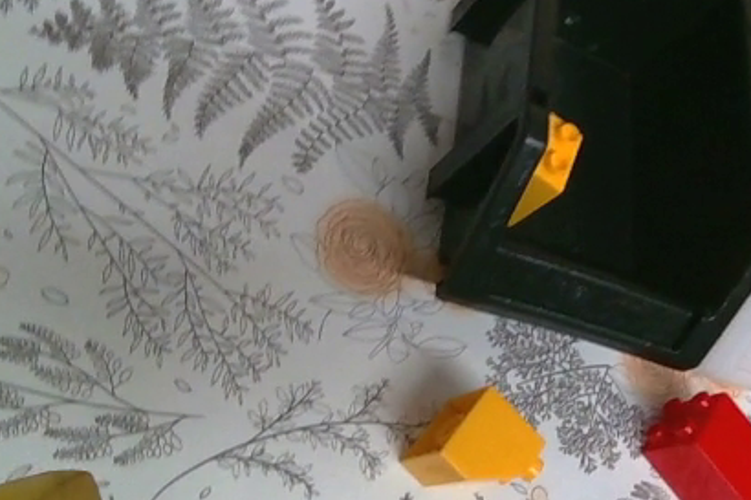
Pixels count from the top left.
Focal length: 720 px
the on-screen vertical direction for getting the red block @ (704, 447) to the black bin @ (603, 24) is up
In image terms, to be aligned with the gripper, the black bin @ (603, 24) must travel to the left.
Direction to move the gripper sideways, away from the red block @ (704, 447): left.
